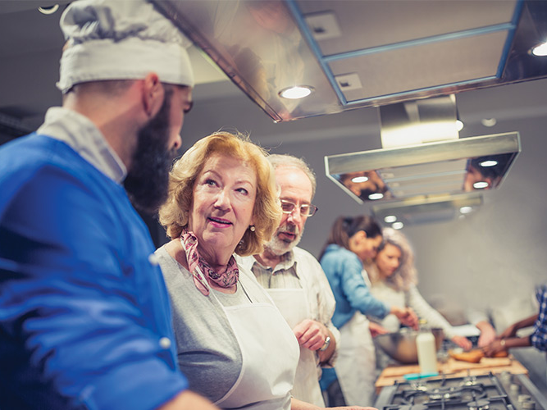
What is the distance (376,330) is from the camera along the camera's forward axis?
3.11 meters

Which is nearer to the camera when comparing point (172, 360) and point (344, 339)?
point (172, 360)

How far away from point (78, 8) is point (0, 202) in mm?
310

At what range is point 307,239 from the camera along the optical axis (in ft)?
15.7

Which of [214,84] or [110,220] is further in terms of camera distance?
[214,84]

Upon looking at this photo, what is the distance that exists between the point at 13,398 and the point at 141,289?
0.69 feet

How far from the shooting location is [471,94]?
14.1 feet

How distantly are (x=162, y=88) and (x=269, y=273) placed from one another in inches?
41.5

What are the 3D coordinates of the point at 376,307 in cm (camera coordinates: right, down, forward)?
(52, 51, 271)

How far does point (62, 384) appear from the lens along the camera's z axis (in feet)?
1.92

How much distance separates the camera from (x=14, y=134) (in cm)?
374

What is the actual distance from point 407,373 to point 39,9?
245 centimetres

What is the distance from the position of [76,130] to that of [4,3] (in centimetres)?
199

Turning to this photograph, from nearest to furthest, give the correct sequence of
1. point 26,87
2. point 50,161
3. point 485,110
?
point 50,161 → point 26,87 → point 485,110

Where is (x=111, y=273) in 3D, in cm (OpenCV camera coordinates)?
(-18, 8, 63)

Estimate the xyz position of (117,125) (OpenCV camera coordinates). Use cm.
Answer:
(-21, -11, 74)

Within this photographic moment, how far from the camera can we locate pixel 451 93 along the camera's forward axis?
135cm

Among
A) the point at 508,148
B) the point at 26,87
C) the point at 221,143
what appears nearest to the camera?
the point at 221,143

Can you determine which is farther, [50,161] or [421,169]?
[421,169]

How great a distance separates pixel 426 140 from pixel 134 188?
4.25 feet

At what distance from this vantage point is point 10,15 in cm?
293

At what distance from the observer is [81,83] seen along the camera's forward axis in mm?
744

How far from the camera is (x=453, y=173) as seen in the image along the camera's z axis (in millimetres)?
2005
